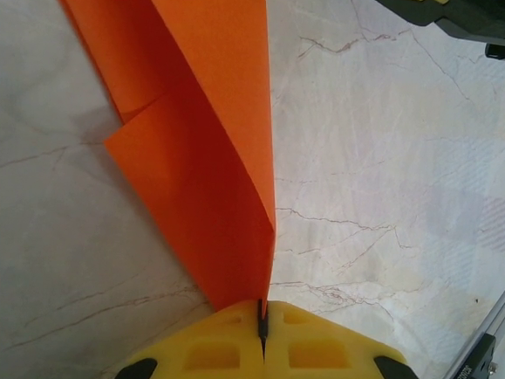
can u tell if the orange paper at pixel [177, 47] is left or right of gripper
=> left
